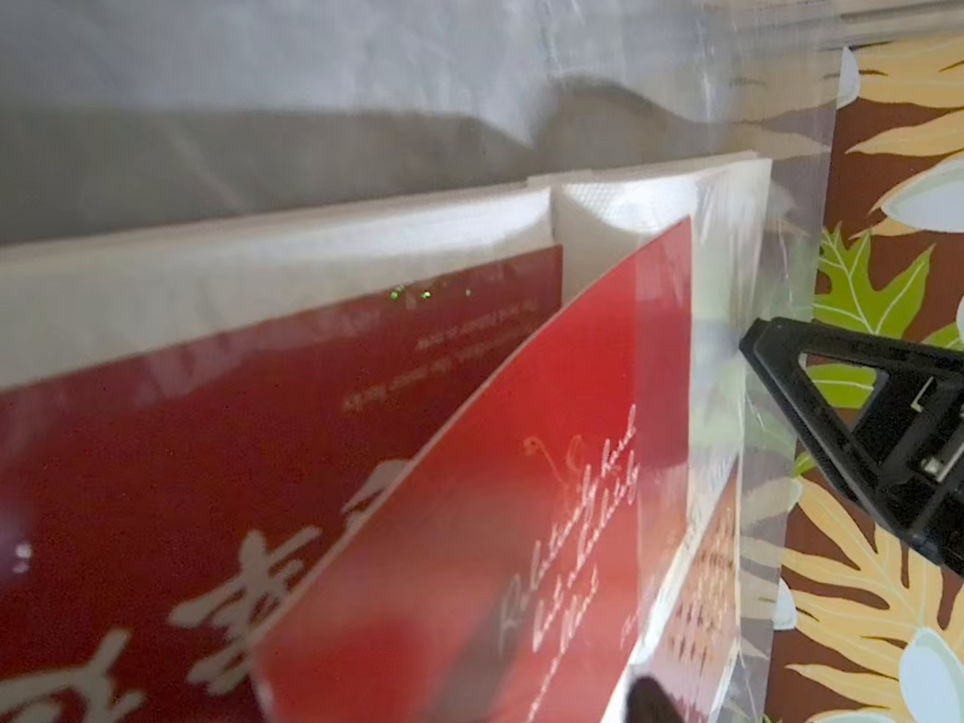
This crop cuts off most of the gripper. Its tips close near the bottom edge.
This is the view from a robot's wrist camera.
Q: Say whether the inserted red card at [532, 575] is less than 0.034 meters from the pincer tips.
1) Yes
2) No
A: 1)
